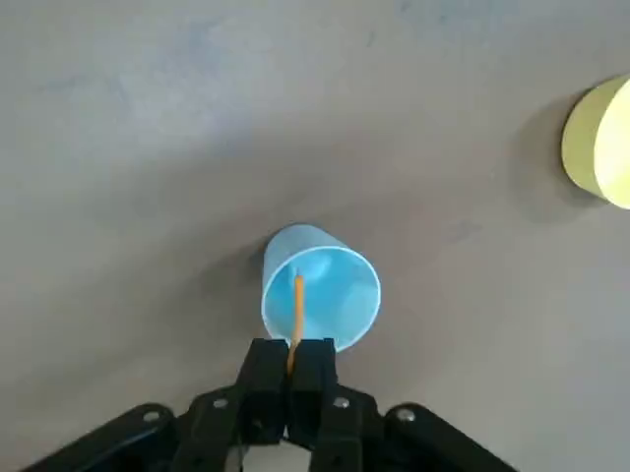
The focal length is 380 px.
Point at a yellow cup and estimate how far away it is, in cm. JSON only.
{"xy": [596, 140], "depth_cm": 29.8}
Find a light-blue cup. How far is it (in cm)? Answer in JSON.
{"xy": [342, 284], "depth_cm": 29.3}
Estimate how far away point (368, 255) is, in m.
0.33
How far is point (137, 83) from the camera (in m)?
0.25
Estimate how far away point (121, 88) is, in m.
0.25
